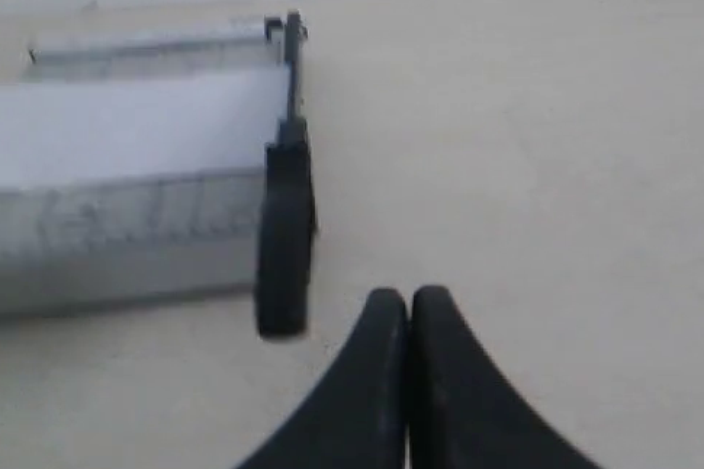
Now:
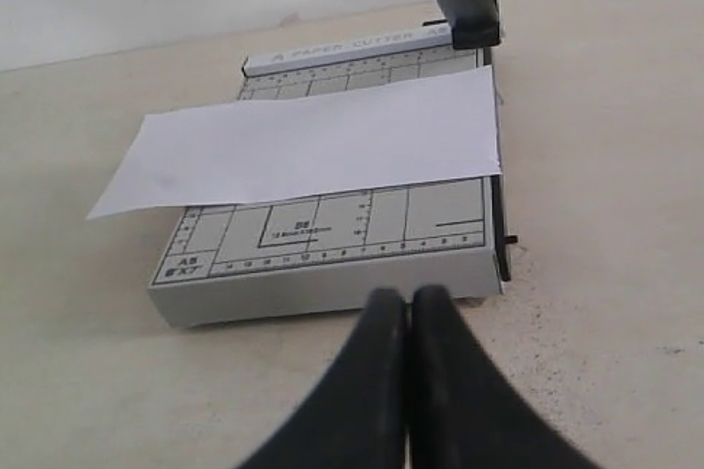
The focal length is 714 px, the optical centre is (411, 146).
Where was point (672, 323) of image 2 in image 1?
hidden
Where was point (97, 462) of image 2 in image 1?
out of view
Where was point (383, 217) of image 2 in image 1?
[174, 204]
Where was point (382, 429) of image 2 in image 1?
on the gripper
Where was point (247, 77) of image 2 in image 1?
[36, 60]
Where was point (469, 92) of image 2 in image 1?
[269, 88]
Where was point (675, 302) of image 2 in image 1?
[441, 280]
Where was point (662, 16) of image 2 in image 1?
[452, 31]
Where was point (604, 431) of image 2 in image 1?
hidden
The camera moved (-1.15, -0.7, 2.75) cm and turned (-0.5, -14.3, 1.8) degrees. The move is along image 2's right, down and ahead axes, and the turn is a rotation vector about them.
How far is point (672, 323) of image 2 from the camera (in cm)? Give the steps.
In image 1: hidden, so can't triangulate
Depth ≈ 32.4 cm
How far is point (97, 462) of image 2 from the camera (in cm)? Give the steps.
In image 1: out of view, so can't triangulate
Depth ≈ 33.4 cm
